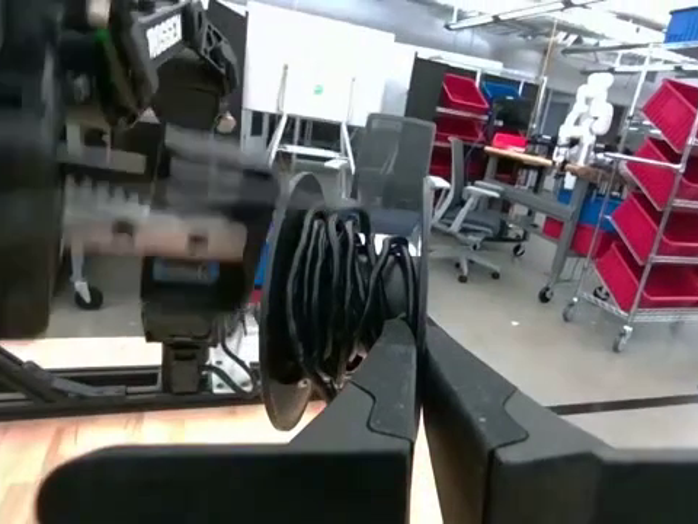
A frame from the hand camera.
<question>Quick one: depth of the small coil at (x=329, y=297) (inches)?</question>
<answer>Roughly 4.7 in</answer>
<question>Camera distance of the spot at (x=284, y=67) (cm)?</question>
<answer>Roughly 412.7 cm</answer>
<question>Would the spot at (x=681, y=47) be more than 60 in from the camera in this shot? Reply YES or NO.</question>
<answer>YES</answer>
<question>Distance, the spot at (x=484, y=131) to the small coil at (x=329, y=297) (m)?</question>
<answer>Roughly 4.556 m</answer>
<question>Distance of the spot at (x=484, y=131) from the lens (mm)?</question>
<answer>Roughly 4318 mm</answer>
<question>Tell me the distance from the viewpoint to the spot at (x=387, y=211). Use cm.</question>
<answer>Roughly 290.8 cm</answer>
